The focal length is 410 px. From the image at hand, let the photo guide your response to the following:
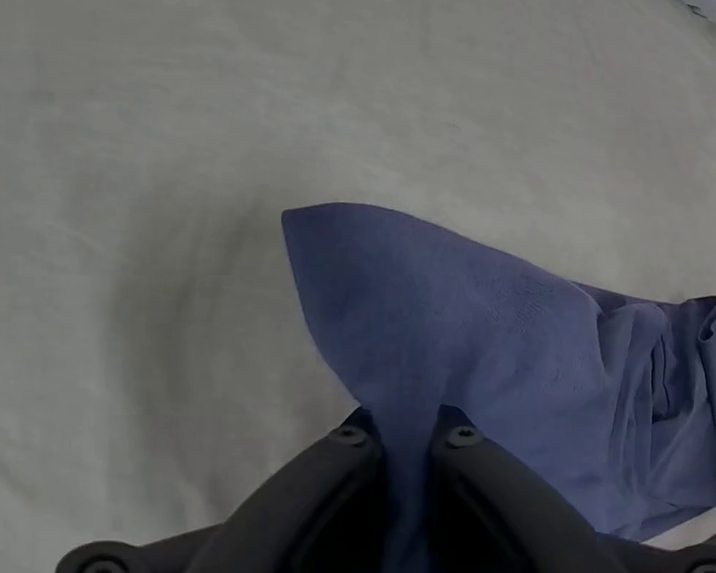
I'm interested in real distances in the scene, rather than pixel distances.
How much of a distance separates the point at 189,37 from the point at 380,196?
0.189m

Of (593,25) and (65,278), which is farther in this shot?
(593,25)

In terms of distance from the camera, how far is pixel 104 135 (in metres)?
0.214

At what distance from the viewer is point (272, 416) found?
191mm

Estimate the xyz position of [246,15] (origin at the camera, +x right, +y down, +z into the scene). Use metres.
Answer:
(-0.095, -0.208, 0.271)

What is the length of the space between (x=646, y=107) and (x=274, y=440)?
1.654ft

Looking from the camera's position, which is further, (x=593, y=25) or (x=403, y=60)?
(x=593, y=25)

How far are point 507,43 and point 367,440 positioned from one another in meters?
0.393

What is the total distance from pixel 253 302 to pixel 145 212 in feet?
0.259

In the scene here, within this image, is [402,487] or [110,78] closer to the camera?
[402,487]

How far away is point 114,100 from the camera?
8.78 inches

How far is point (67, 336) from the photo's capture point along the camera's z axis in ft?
0.580

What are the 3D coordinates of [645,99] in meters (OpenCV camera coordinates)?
(0.344, -0.219, 0.377)

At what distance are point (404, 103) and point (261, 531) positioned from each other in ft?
0.915

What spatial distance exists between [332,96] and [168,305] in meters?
0.173

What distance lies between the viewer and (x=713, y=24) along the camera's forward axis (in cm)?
71.4

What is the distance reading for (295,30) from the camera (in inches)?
10.91

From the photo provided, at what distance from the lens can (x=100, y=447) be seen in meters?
0.165

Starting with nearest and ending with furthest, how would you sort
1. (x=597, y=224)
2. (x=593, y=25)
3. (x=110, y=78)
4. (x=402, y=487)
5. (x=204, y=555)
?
(x=204, y=555) < (x=402, y=487) < (x=110, y=78) < (x=597, y=224) < (x=593, y=25)

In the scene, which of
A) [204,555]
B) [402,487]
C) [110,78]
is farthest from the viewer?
[110,78]

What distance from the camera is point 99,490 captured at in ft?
0.518

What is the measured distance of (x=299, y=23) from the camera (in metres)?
0.280

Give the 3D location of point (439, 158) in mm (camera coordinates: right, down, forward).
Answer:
(54, -87, 266)
